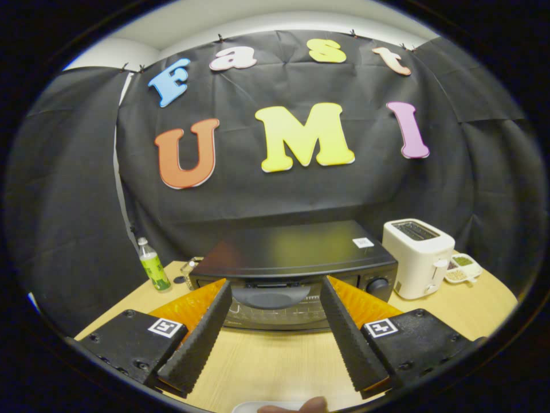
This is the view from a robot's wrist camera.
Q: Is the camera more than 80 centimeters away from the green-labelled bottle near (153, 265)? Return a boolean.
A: False
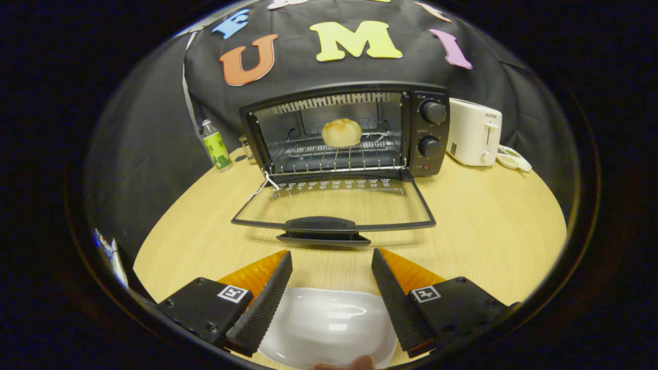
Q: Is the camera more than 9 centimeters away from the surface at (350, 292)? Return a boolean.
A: True
